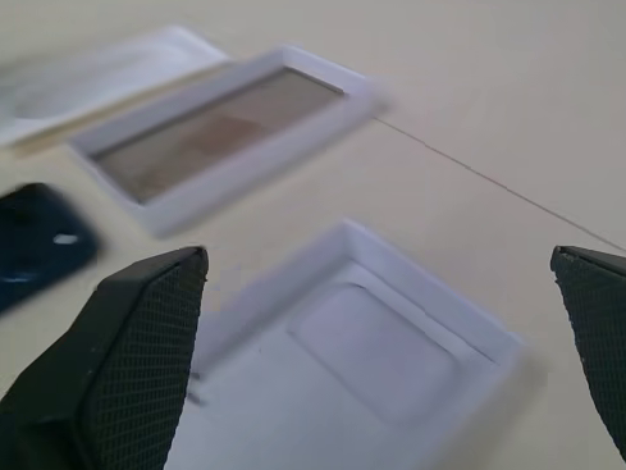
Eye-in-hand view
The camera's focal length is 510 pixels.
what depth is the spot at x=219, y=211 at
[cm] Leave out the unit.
26.7
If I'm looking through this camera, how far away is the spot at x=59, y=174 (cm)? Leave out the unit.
30.7
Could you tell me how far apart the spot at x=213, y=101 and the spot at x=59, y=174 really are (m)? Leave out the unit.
0.110
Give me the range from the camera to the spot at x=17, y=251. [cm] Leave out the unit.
25.5
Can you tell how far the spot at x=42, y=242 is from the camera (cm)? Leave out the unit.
25.8
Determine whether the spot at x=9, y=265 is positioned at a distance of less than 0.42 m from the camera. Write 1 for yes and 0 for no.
1
